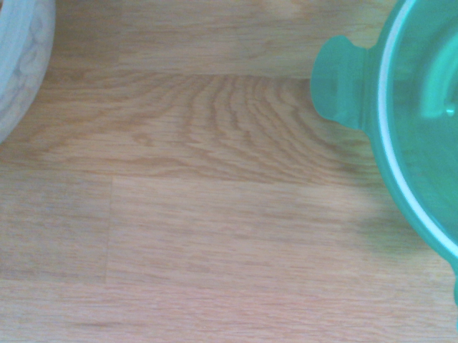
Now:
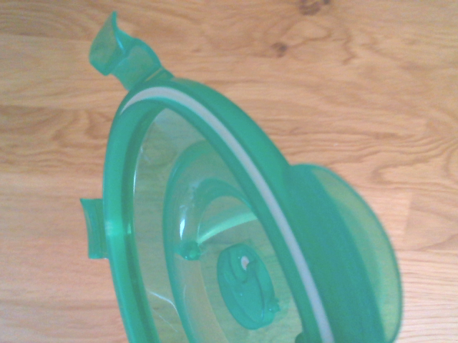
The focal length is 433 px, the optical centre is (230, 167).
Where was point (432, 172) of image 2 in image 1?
out of view
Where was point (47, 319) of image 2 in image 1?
out of view
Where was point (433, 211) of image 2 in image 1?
out of view
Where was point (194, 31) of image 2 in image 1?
out of view
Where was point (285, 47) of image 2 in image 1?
out of view
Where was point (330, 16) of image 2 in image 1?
out of view
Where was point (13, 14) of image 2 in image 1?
out of view
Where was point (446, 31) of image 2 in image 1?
out of view
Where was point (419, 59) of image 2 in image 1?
out of view
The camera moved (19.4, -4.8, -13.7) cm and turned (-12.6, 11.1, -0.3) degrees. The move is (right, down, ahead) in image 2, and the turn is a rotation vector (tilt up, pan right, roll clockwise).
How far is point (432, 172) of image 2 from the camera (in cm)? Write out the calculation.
In image 1: out of view, so can't triangulate
Depth by eye: about 40.6 cm
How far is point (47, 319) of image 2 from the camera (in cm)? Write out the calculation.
In image 1: out of view, so can't triangulate
Depth by eye: about 36.6 cm
